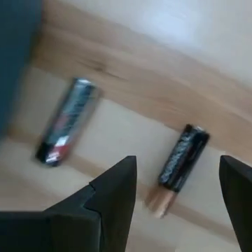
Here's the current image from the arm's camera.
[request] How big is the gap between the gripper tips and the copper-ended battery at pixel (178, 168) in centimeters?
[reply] 0.6 cm
